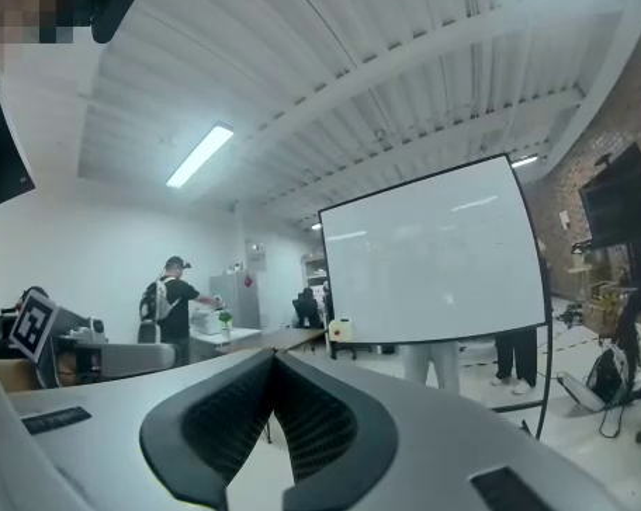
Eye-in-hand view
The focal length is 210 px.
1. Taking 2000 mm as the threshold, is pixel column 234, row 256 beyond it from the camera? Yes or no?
yes
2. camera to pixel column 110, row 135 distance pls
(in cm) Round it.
160 cm
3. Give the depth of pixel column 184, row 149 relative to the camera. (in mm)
2352 mm
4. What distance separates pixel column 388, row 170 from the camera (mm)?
4079 mm
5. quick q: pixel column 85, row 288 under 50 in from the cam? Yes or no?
no
